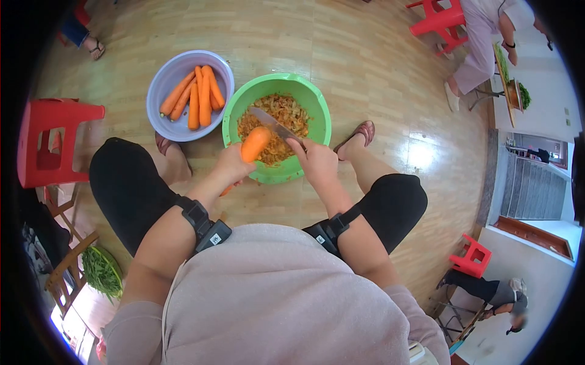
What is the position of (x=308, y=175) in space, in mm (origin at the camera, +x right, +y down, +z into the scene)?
(11, -7, 369)

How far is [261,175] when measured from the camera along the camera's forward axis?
1.818ft

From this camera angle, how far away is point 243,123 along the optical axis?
612mm

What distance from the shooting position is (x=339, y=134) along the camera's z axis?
768 mm

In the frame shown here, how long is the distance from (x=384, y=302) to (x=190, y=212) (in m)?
0.288

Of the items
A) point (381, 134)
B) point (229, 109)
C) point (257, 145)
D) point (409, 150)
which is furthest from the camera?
point (409, 150)

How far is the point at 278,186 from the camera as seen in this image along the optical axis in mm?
720

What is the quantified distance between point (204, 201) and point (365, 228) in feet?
0.950

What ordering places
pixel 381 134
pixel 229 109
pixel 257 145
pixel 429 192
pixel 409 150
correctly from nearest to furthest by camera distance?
1. pixel 257 145
2. pixel 229 109
3. pixel 381 134
4. pixel 409 150
5. pixel 429 192

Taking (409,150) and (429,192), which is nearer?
(409,150)

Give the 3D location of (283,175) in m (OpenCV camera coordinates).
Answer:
(-0.058, -0.013, 0.586)

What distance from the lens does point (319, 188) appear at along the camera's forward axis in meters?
0.360

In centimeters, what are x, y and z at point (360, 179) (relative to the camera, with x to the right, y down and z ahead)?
(17.9, 0.0, 56.2)

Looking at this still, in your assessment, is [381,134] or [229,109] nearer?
[229,109]

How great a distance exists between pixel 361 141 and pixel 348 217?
434mm

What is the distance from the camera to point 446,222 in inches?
48.57

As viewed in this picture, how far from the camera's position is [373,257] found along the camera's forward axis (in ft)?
1.009

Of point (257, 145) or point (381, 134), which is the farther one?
point (381, 134)

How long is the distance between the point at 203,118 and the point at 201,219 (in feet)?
1.315

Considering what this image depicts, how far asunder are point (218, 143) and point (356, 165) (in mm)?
482

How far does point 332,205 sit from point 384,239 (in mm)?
181

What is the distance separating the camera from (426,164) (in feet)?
3.255

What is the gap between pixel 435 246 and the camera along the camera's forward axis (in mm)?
1253
